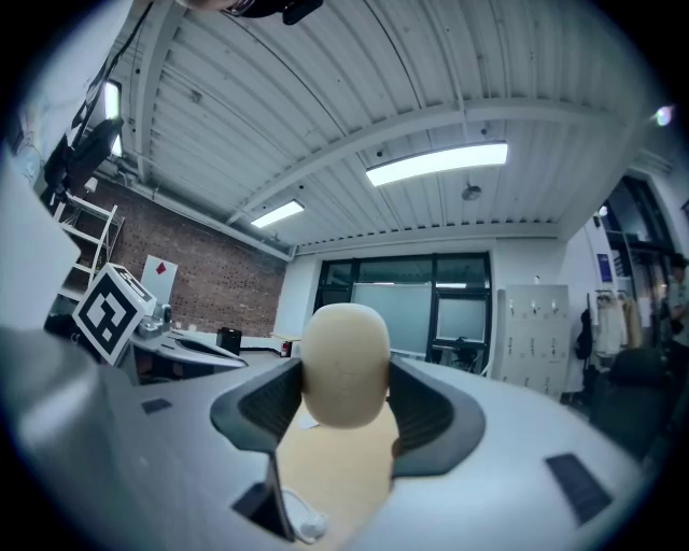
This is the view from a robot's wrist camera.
Is the spot at pixel [379, 273] less than 5.1 ft out from the lens? Reply YES or NO. NO
Is the spot at pixel [269, 258] less than 20 ft out from the lens? Reply YES or NO. YES
Is the spot at pixel [473, 313] less than 13 ft out from the lens? Reply YES or NO. YES
Is the spot at pixel [463, 222] less than 4.7 ft out from the lens? Reply YES or NO. NO
Is the spot at pixel [425, 314] less than 4.2 ft out from the lens? Reply YES or NO. NO
Is the spot at pixel [461, 308] less than 10 ft out from the lens? Reply YES or NO. YES
Judging from the image, how far is the spot at pixel [425, 314] from the spot at pixel [439, 287], in feet? about 1.7 ft
How far does the camera sit from the spot at pixel [439, 287], in feet? about 8.3 ft
